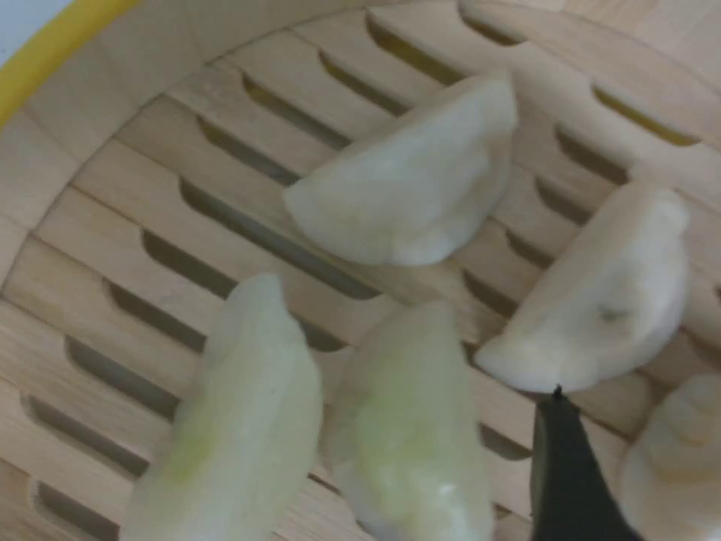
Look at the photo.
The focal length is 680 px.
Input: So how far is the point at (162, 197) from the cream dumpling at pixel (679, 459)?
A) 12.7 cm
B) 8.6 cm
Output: A
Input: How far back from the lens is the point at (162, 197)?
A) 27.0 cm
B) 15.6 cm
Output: B
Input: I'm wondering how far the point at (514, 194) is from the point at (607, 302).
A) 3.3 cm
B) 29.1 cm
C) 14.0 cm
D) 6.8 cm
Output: A
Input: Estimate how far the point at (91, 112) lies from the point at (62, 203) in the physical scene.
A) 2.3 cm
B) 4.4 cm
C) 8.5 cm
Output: A
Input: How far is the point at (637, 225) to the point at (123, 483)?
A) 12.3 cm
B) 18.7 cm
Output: A
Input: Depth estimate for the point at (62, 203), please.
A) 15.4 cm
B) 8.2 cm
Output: A
